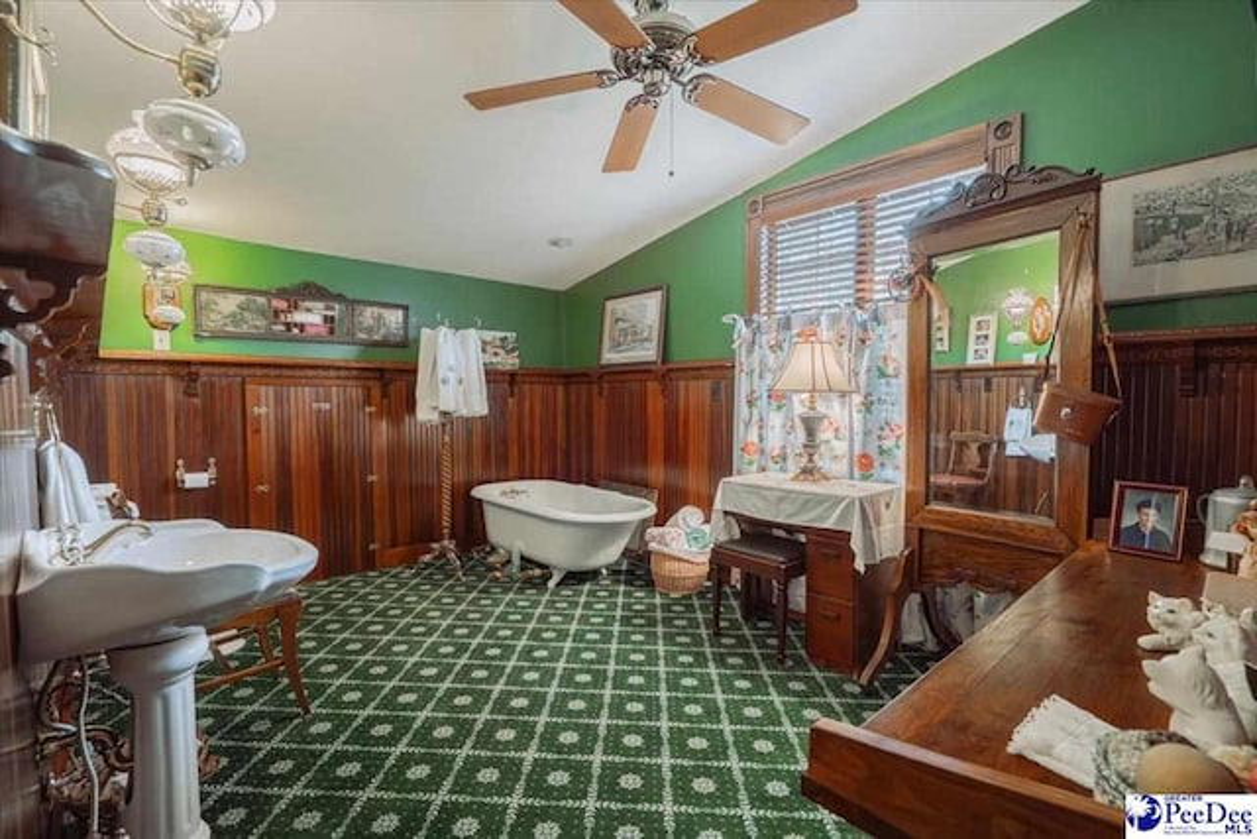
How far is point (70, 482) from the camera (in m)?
1.693
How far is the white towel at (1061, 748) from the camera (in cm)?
76.0
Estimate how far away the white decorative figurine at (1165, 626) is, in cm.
96.0
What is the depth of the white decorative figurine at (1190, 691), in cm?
66.5
